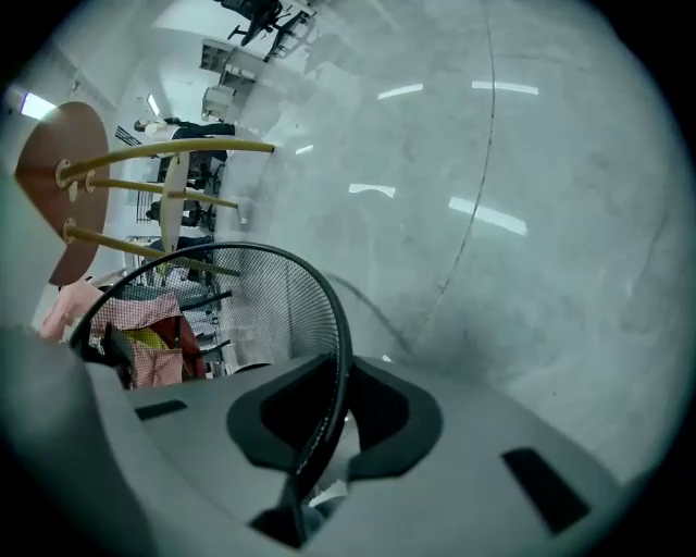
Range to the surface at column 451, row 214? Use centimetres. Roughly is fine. 12
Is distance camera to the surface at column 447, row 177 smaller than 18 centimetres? yes
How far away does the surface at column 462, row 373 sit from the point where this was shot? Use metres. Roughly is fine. 0.11
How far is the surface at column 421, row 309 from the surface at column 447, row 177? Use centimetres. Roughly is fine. 12
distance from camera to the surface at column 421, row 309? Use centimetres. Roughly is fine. 14
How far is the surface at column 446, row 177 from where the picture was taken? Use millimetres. 115
